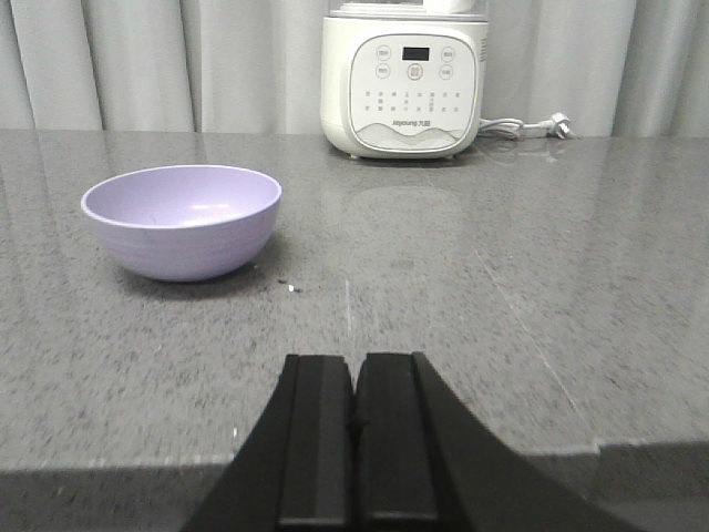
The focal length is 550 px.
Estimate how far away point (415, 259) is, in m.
0.436
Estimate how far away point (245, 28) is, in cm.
78.0
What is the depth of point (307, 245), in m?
0.456
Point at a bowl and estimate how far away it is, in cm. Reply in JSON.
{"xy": [175, 207], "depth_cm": 44.5}
